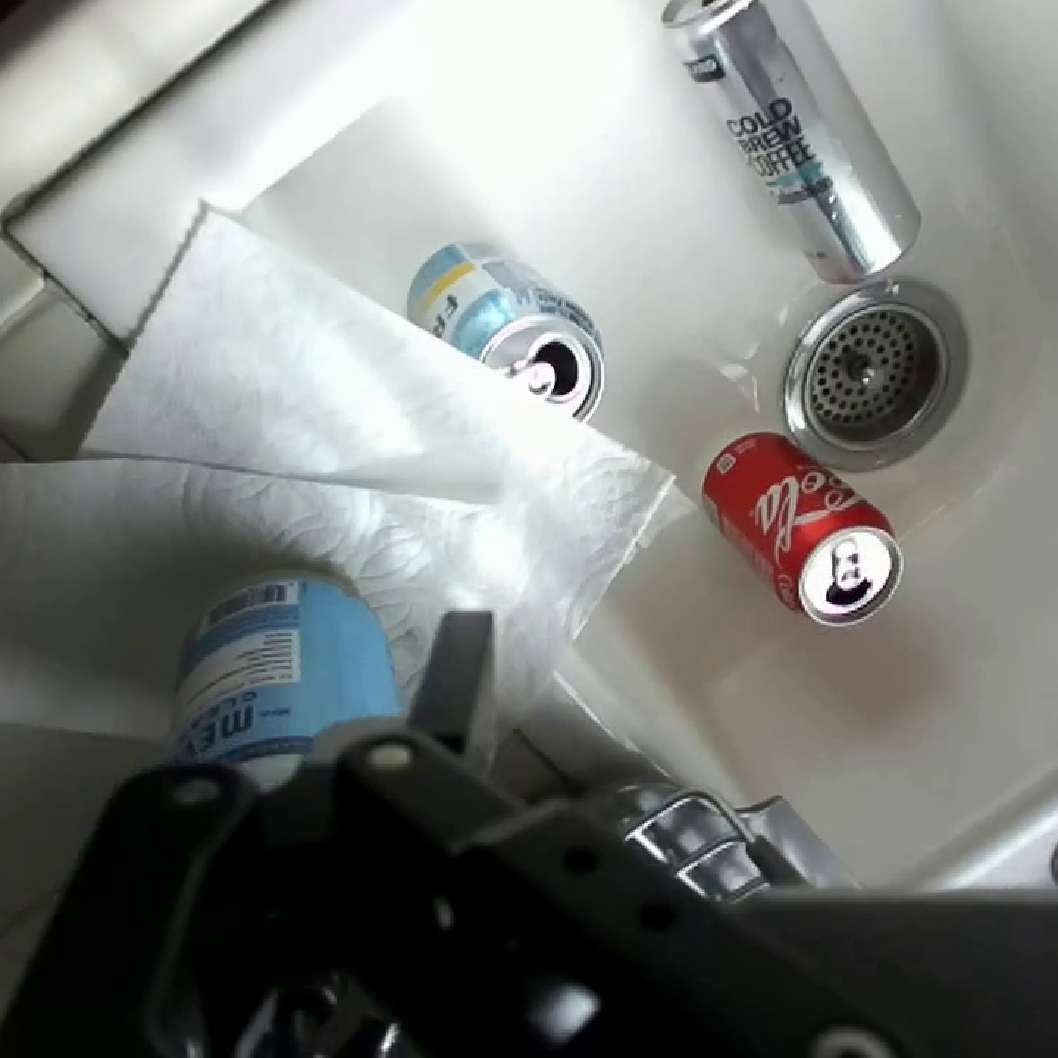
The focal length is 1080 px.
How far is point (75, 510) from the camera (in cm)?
33.3
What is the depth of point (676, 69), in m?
0.507
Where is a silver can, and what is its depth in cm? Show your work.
Location: (751, 46)
Edge pixels: (744, 155), (850, 86)
Apparent size = √((850 - 744)² + (155 - 86)²) = 126 px
Physical size ≈ 5.7 cm
Depth = focal length · physical size / apparent size = 1080 · 5.7 / 126 = 48.9 cm
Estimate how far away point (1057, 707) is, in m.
0.628
